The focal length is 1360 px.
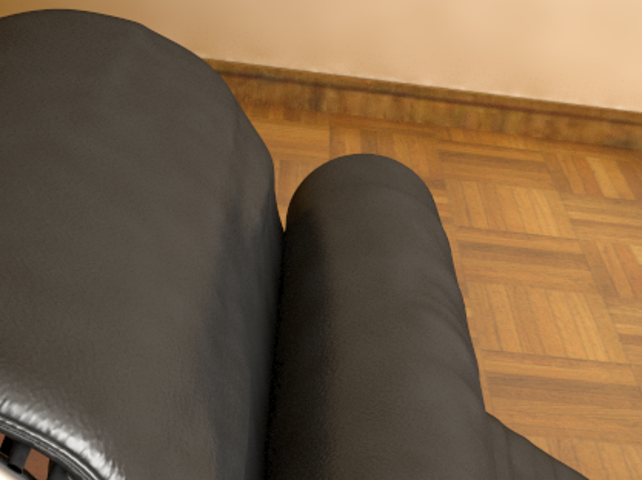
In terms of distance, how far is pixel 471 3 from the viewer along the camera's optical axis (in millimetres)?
3280

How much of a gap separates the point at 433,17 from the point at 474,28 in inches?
4.2

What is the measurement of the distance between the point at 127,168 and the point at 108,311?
0.17 meters

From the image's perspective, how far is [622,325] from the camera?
8.22 feet

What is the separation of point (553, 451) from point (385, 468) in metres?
1.42

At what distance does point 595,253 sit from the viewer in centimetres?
279

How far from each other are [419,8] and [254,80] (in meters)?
0.44

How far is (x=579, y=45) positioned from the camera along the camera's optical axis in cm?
332

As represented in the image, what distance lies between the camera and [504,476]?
1.15 m

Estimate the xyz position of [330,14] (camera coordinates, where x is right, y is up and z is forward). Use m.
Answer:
(0.02, 0.55, 3.29)

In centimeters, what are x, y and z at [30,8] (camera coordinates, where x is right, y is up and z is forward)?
(-70, 55, 329)

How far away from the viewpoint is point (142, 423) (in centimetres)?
65

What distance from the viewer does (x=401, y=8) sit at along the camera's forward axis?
10.8 ft

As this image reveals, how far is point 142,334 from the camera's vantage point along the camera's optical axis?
2.28 ft

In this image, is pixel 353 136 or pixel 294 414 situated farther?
pixel 353 136

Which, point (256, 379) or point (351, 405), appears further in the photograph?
point (256, 379)

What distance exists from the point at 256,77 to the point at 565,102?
78 centimetres

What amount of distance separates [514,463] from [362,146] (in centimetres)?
205

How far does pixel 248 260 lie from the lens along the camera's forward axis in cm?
93

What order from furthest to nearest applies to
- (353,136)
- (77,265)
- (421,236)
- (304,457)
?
(353,136), (421,236), (304,457), (77,265)

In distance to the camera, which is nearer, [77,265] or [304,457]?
[77,265]

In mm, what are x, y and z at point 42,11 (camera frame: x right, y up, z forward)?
(-218, 179, 1076)

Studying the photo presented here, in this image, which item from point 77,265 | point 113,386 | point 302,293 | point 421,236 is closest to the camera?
point 113,386
